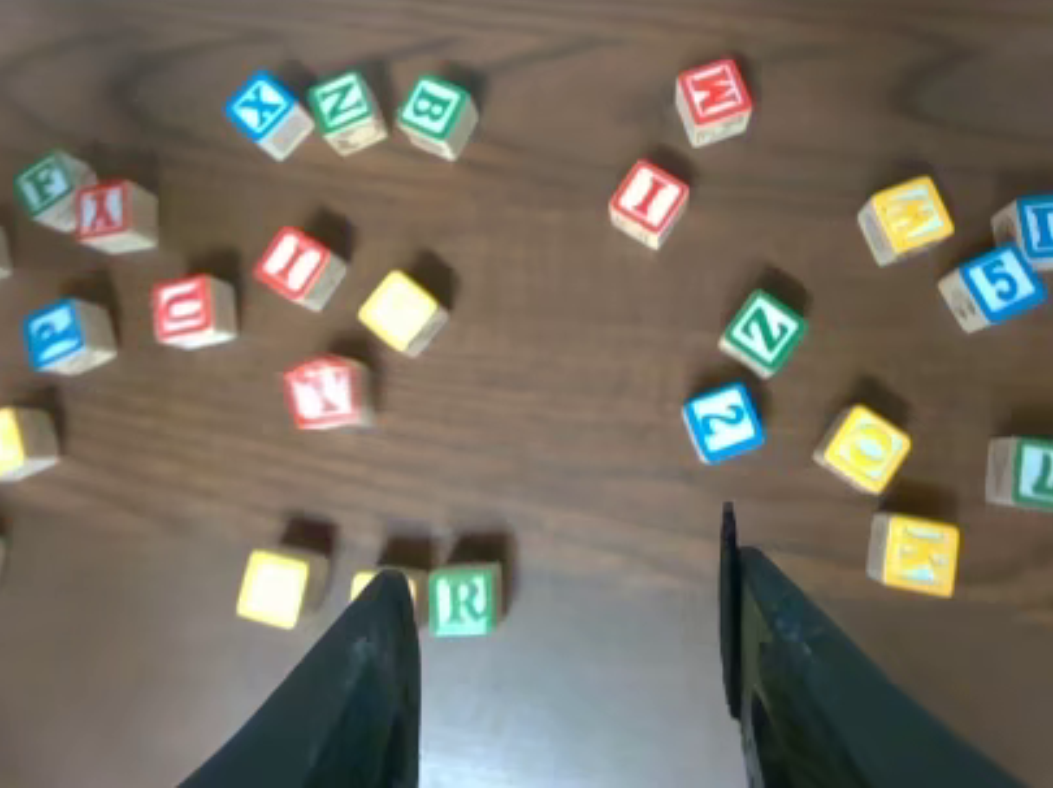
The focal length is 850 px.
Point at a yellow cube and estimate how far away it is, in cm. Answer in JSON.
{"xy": [908, 557], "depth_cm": 37.5}
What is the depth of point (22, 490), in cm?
46.2
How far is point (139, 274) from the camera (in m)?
0.475
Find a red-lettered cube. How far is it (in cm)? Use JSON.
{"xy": [648, 201], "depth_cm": 41.4}
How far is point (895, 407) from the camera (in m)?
0.415
